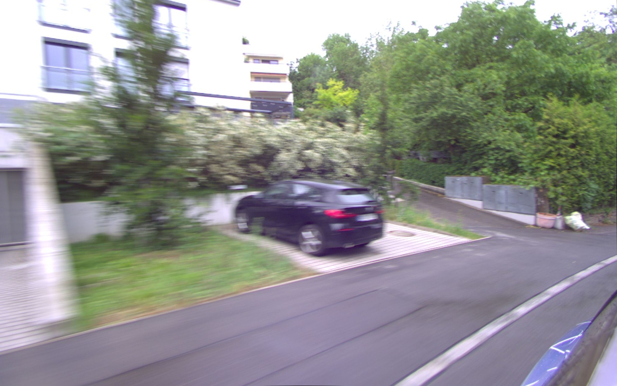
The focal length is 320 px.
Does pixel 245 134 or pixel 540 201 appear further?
pixel 540 201

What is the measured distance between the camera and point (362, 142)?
12322 millimetres

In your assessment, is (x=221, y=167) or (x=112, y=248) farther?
(x=221, y=167)

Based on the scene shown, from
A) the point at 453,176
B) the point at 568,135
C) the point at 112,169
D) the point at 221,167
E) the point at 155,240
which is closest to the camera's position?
the point at 112,169

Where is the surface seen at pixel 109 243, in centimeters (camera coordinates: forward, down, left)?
(728, 118, 445)

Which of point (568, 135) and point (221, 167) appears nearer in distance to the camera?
point (221, 167)

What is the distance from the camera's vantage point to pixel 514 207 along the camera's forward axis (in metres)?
12.8

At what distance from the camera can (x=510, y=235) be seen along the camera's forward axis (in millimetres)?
9155

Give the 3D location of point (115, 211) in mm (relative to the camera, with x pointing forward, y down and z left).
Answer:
(6957, 462, 4111)

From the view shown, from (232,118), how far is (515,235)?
9.35 metres

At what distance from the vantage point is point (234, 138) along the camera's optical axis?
1042 cm

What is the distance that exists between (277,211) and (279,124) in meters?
5.31

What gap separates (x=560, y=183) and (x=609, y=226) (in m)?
2.67

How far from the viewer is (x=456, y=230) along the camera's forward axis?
361 inches

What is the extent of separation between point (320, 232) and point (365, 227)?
888mm

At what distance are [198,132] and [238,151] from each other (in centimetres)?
133

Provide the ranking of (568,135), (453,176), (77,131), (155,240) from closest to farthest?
(155,240) → (77,131) → (568,135) → (453,176)

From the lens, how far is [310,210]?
248 inches

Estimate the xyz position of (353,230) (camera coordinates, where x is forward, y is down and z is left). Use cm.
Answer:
(600, 74, -92)

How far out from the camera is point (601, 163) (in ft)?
40.8

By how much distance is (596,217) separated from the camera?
42.3 ft

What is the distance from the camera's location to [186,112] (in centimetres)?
950

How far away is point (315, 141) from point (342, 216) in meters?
5.70
